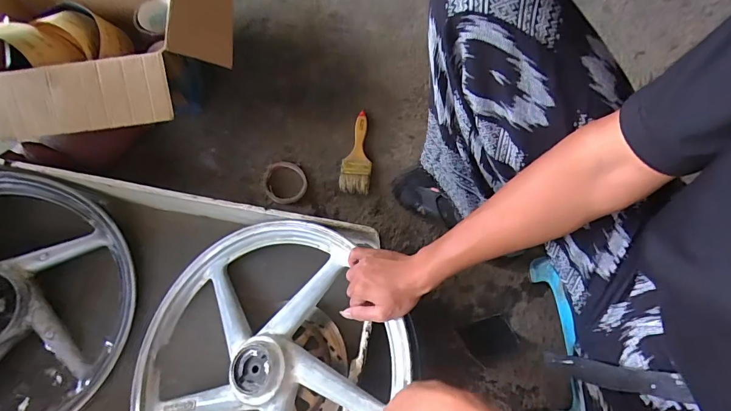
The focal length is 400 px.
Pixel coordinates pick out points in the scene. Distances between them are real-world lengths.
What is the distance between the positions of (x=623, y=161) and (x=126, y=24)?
89.7 centimetres

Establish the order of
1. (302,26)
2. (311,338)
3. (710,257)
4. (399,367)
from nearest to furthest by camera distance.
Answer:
(710,257) < (399,367) < (311,338) < (302,26)

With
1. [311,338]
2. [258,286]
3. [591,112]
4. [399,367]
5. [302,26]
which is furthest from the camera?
[302,26]

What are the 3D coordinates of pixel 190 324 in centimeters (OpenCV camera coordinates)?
(-29.9, 20.2, 67.9)

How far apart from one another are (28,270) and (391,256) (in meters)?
0.594

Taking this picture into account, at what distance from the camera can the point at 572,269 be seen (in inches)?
18.42

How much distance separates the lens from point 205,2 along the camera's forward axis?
718 mm

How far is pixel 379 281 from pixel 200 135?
491 mm

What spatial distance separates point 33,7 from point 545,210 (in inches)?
38.70

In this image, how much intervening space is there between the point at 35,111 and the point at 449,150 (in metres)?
0.715

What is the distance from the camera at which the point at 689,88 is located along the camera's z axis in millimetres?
278

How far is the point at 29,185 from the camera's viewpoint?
2.239 feet

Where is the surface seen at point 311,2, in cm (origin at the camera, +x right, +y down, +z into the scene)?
(-12.3, -46.2, 90.8)

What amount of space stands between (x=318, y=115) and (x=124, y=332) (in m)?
0.534

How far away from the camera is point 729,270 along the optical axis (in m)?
0.285

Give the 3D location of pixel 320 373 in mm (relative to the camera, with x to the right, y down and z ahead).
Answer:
(-62, 230, 548)

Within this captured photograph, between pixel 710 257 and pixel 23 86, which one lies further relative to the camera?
pixel 23 86

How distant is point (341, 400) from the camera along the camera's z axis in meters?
0.532

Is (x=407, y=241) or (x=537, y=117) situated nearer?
(x=537, y=117)

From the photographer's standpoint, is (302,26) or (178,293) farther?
(302,26)

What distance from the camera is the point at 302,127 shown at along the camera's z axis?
32.22 inches

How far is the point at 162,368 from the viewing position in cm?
64.8

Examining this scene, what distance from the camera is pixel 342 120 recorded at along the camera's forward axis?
83.3 centimetres
